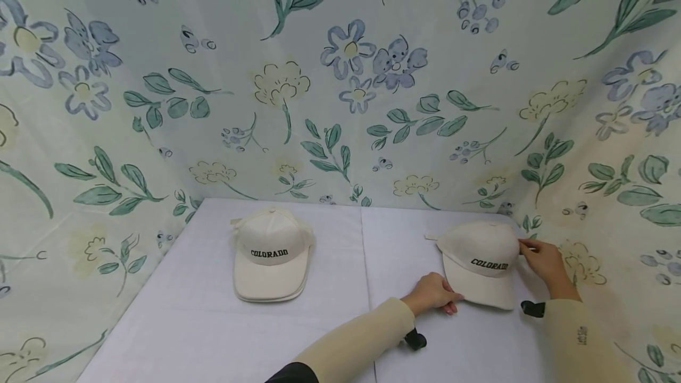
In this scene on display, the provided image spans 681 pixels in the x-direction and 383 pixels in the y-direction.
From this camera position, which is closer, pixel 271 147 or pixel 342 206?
pixel 271 147

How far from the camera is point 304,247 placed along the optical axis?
0.600 metres

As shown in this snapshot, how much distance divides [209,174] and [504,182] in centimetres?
86.2

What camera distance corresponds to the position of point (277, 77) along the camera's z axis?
0.513 metres

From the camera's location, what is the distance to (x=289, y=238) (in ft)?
1.823

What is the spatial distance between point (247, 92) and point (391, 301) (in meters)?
0.560

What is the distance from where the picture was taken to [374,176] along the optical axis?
0.722 metres

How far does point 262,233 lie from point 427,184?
489mm

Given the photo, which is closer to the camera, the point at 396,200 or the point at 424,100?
the point at 424,100

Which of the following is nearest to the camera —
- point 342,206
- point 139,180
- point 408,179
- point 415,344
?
point 415,344

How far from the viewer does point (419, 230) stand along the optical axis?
2.457 ft

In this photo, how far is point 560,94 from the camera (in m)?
0.540

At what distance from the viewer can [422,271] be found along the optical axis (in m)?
0.640

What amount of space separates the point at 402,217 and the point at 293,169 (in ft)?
1.244

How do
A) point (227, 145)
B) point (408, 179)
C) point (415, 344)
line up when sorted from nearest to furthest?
1. point (415, 344)
2. point (227, 145)
3. point (408, 179)

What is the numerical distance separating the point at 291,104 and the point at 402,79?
9.70 inches

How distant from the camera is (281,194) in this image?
77.9 centimetres

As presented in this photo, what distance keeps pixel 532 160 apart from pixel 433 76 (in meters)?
0.414

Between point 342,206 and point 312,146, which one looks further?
point 342,206

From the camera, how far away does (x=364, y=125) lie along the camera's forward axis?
1.983 feet

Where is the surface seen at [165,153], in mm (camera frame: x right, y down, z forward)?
(-445, -108, 654)

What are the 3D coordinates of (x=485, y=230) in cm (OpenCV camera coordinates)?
(37.6, 10.9, 62.7)

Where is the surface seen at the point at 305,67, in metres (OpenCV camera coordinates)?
(-0.062, -0.280, 0.509)
